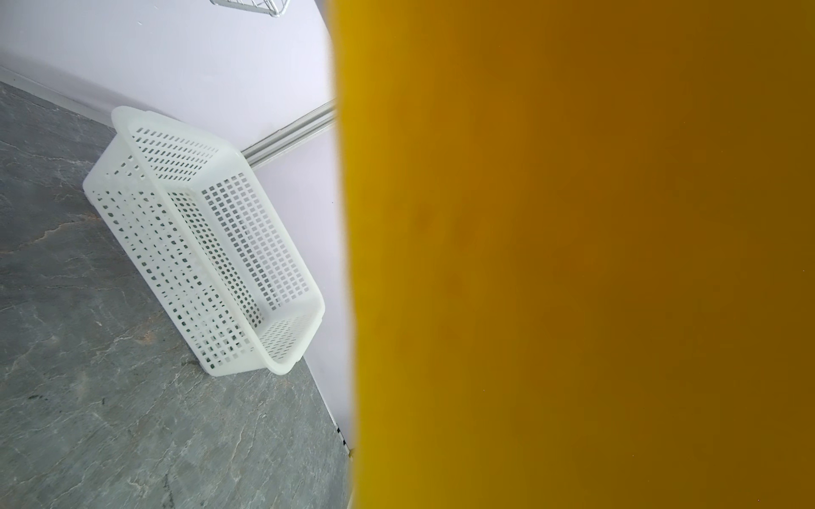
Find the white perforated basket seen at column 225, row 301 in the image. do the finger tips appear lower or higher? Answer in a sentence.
The finger tips are lower in the image.
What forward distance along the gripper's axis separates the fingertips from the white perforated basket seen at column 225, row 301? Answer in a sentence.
The approach-axis offset between the TCP and the white perforated basket seen at column 225, row 301 is 21.9 cm.
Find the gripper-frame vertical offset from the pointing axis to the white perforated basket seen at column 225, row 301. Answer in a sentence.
For the arm to point straight at the white perforated basket seen at column 225, row 301, its up/down shift in the gripper's frame is 11.5 cm down.
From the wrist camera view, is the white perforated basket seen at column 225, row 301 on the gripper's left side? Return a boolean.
True
